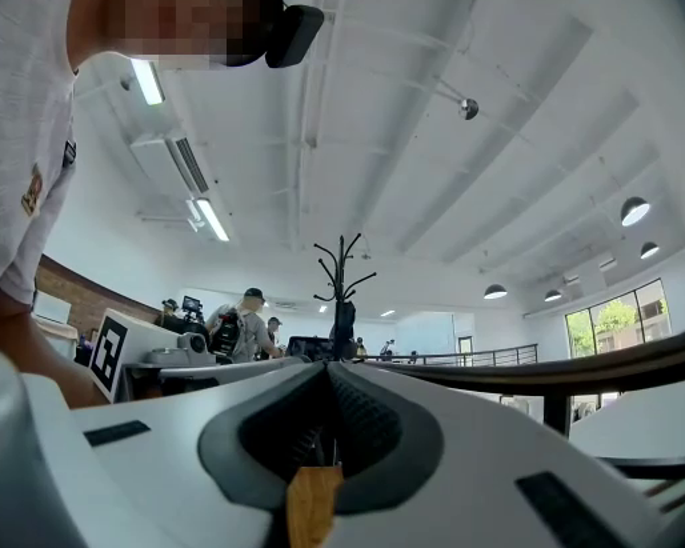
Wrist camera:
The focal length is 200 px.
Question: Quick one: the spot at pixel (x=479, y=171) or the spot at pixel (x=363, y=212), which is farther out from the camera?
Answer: The spot at pixel (x=363, y=212) is farther.

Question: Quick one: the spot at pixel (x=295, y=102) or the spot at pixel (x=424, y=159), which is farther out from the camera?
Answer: The spot at pixel (x=424, y=159) is farther.

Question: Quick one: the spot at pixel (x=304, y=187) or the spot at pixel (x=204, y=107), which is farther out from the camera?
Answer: The spot at pixel (x=304, y=187) is farther.

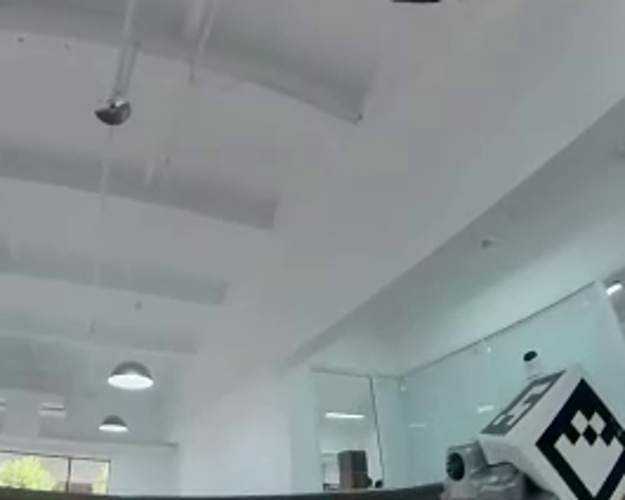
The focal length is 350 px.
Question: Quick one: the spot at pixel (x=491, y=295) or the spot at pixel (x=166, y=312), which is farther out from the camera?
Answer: The spot at pixel (x=166, y=312) is farther.

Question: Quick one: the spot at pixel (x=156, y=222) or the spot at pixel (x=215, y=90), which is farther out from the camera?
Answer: The spot at pixel (x=156, y=222) is farther.

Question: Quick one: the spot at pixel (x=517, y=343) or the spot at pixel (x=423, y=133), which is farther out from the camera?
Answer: The spot at pixel (x=517, y=343) is farther.

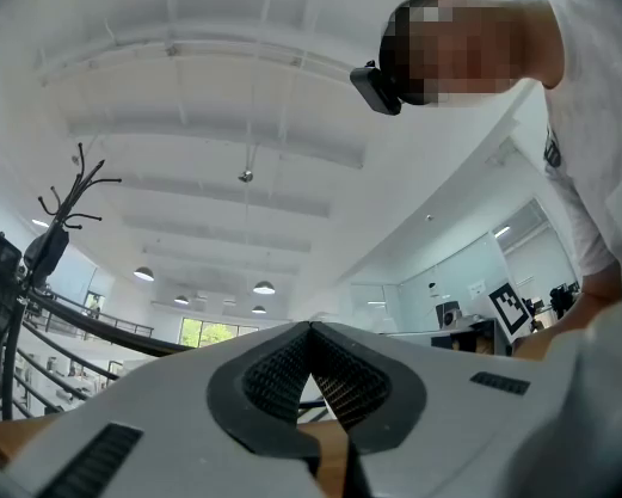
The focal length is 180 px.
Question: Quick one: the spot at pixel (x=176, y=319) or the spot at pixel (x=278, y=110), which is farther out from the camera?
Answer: The spot at pixel (x=176, y=319) is farther.

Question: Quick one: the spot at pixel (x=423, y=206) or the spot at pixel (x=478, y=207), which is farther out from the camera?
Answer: The spot at pixel (x=478, y=207) is farther.

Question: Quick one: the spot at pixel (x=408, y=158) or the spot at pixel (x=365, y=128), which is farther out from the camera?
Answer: The spot at pixel (x=365, y=128) is farther.

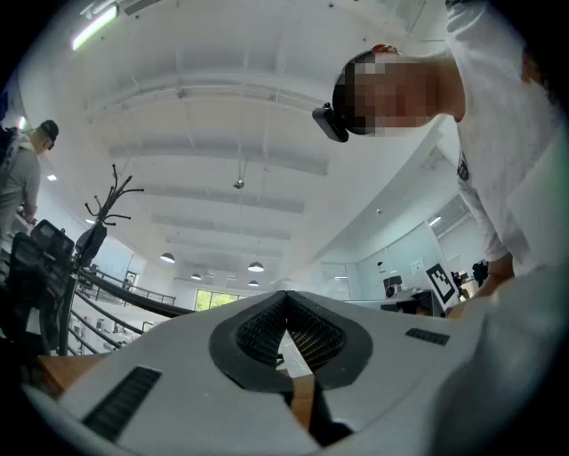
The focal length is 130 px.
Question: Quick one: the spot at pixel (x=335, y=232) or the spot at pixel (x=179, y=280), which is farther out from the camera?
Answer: The spot at pixel (x=179, y=280) is farther.

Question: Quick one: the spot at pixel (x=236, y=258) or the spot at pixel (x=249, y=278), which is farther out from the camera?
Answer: The spot at pixel (x=249, y=278) is farther.

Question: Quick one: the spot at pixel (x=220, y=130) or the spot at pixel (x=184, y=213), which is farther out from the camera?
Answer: The spot at pixel (x=184, y=213) is farther.

